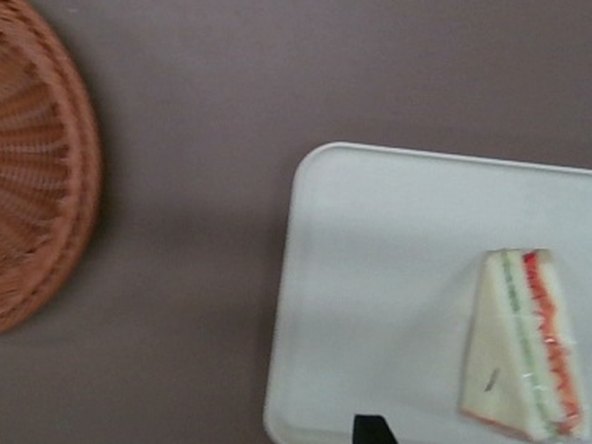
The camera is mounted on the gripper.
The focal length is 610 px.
Project the fingertip-to-tray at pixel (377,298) vector onto the approach axis: how long is it?
Answer: 33.0 centimeters.
Is the tray left or right of the robot hand?
Answer: Right.
